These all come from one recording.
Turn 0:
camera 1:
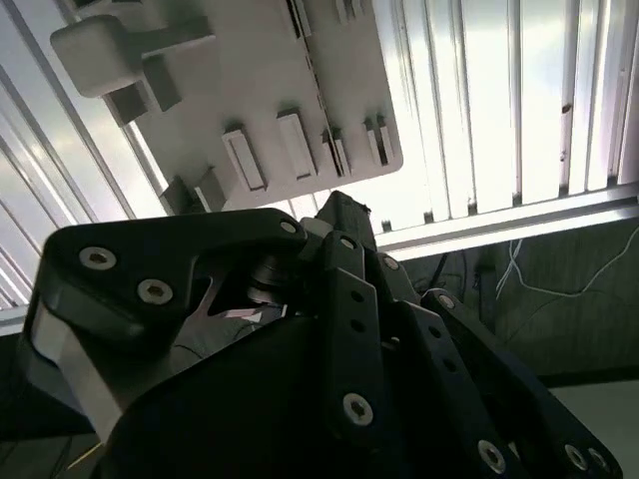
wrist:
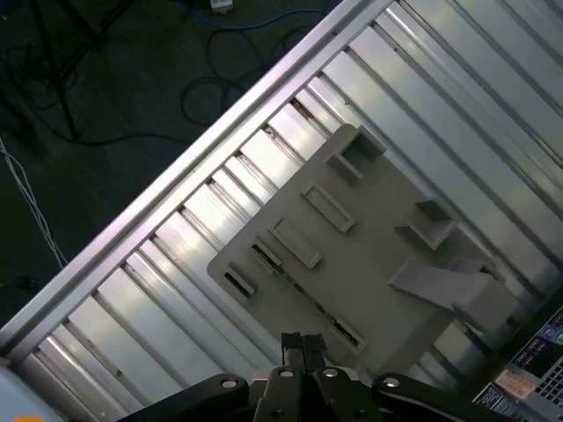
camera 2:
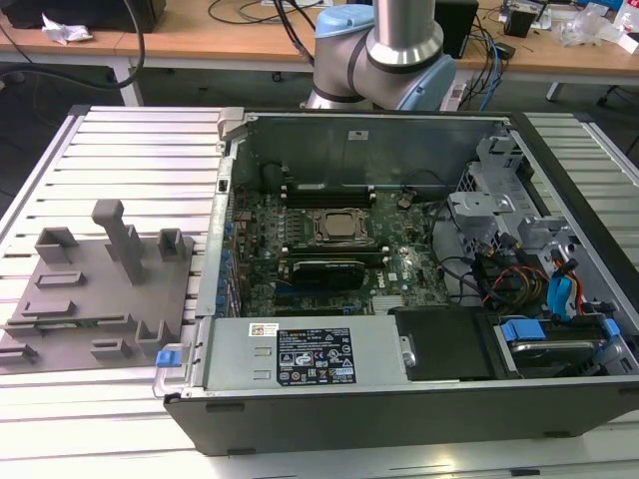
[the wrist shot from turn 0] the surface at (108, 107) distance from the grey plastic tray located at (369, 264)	115 cm
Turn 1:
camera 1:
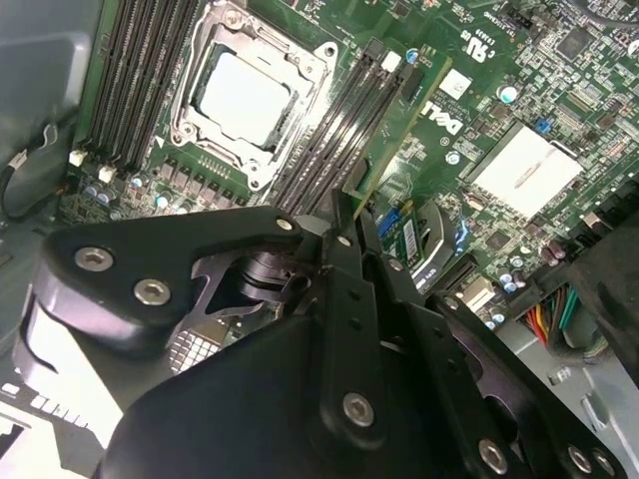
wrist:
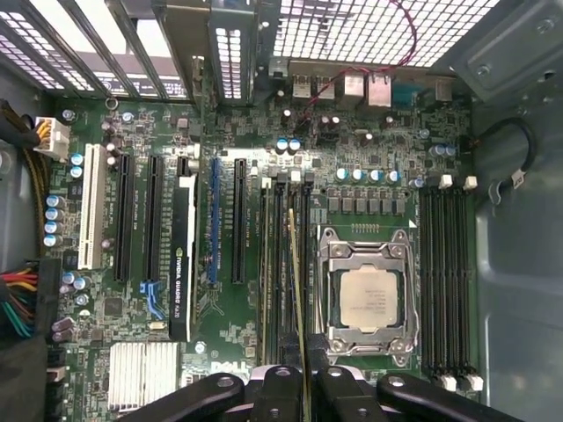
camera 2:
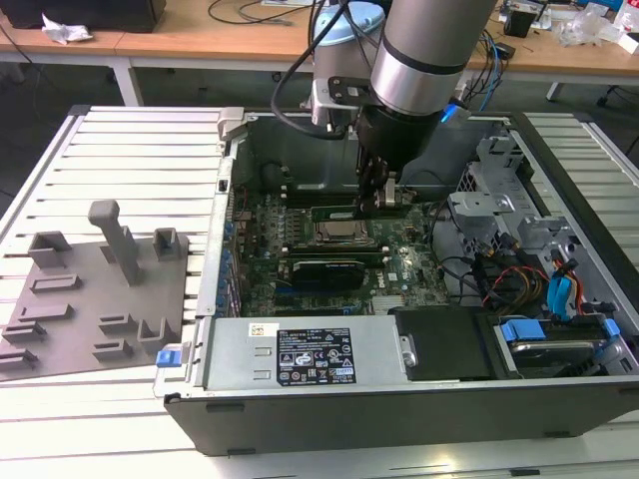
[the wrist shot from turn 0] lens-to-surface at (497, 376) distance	33 cm
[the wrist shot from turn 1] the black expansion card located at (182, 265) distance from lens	18 cm
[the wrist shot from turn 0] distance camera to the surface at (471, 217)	36 cm
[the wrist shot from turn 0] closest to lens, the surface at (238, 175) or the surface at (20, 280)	the surface at (238, 175)
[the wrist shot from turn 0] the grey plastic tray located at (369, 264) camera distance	35 cm
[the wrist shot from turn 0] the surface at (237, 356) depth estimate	35 cm
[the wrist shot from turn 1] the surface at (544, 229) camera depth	22 cm
